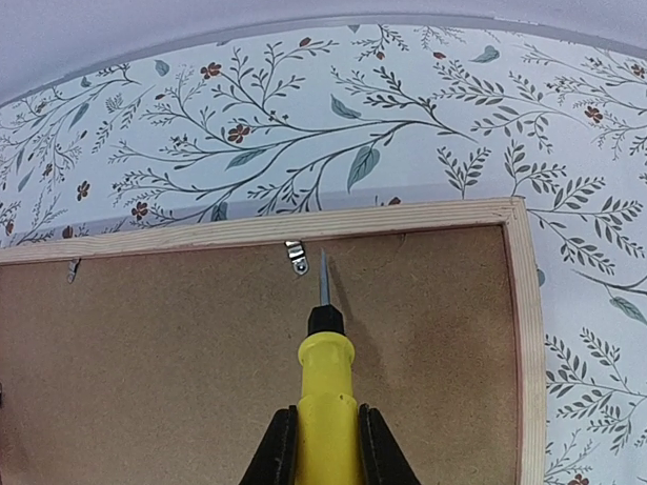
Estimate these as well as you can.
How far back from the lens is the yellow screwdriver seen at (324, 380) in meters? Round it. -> 0.10 m
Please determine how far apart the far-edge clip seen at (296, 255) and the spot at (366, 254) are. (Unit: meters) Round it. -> 0.04 m
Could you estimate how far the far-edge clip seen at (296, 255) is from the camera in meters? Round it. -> 0.19 m
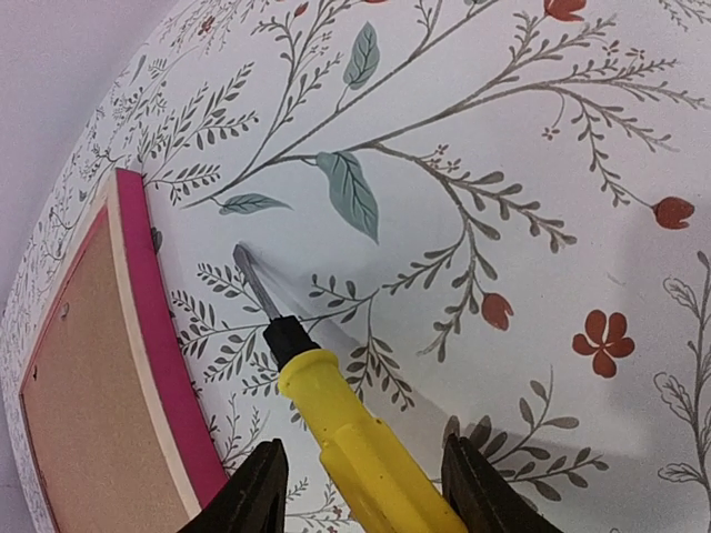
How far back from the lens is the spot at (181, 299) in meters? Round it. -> 0.17 m
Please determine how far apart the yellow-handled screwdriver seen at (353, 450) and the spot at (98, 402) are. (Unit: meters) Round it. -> 0.20 m
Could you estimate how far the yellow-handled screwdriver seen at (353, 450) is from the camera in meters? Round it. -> 0.08 m
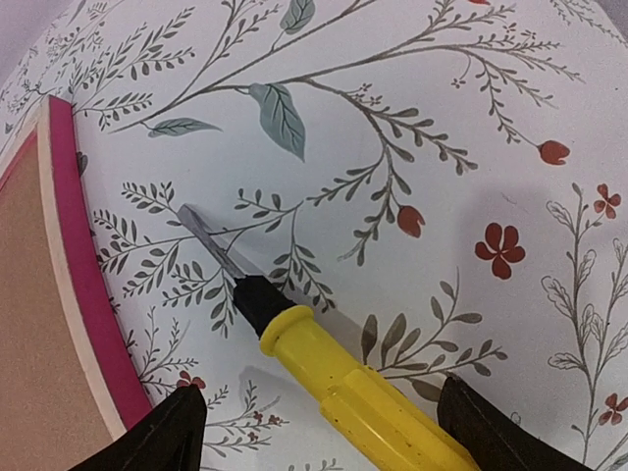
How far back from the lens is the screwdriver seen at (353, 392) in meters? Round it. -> 0.08 m
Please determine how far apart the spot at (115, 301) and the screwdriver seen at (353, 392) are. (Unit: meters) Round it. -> 0.12 m
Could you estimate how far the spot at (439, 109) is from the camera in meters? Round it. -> 0.10 m
